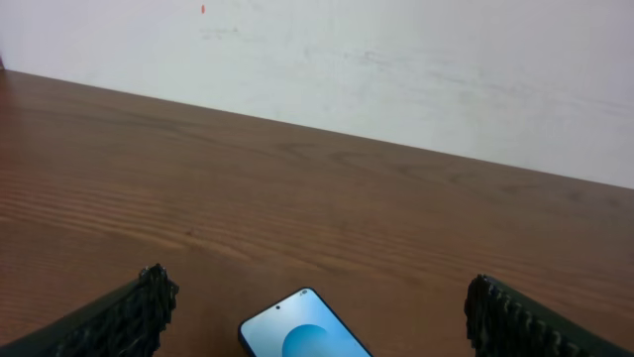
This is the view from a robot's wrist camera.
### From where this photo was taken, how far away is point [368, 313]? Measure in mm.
Approximately 289 mm

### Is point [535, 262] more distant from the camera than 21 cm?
Yep

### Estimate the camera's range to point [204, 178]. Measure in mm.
Approximately 409 mm

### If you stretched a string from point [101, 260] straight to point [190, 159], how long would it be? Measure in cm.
Approximately 19.1 cm

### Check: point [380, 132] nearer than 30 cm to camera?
Nope

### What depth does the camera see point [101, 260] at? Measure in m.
Approximately 0.280 m

